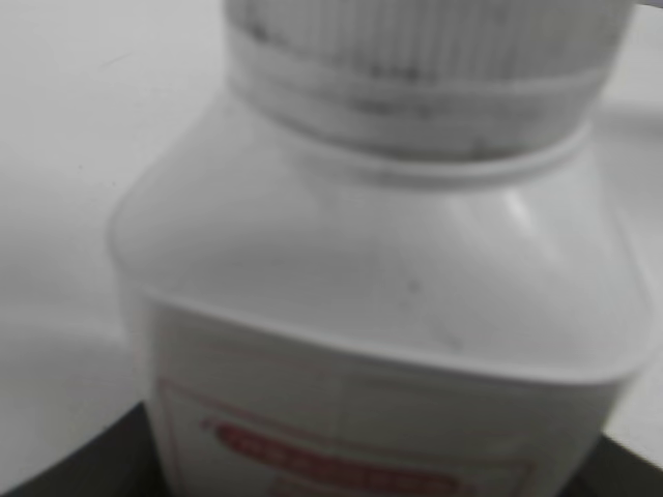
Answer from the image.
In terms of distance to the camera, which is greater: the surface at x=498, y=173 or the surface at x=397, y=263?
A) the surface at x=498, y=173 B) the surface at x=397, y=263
A)
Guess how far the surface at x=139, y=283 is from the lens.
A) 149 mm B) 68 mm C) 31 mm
A)
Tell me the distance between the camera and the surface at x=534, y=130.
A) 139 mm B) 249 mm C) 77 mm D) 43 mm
B)
